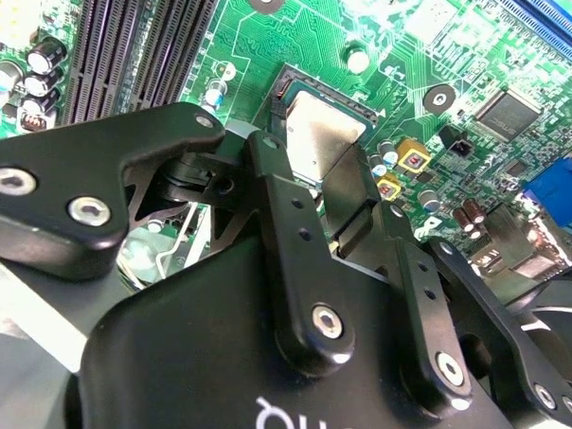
farther item, the spot at <52, 99> vs the spot at <143, 330>: The spot at <52, 99>.
spatial distance the spot at <182, 66> to the spot at <52, 99>: 5.1 cm.
camera depth of the spot at <209, 21>: 12.0 cm.
Euclidean the spot at <98, 178>–the spot at <209, 21>: 7.4 cm.
more distant of the spot at <29, 10> / the spot at <98, 178>: The spot at <29, 10>.
viewer distance to the spot at <182, 66>: 12.9 cm.
the spot at <64, 196> depth value: 6.6 cm.
